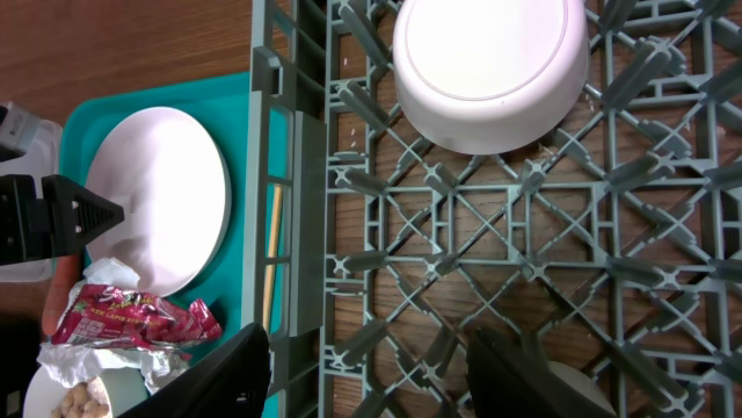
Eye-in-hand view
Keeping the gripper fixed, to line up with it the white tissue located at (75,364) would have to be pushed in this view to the right.
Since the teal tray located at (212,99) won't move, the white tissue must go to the right in the image to meet it.
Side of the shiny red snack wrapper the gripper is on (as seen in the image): right
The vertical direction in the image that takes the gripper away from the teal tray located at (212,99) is down.
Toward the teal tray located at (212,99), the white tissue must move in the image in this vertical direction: up.
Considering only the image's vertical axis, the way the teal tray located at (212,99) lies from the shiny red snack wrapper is up.
